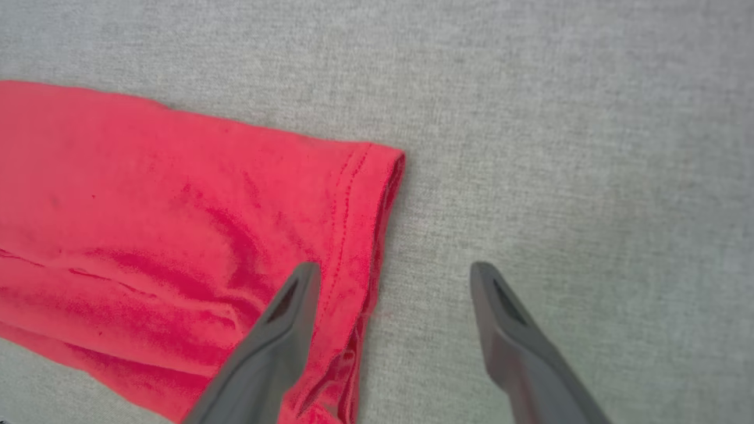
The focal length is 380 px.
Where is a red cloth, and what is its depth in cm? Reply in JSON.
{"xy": [133, 213], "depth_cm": 17.3}
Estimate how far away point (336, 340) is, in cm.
14.8
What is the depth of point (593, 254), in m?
0.131
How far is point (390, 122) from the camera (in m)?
0.148
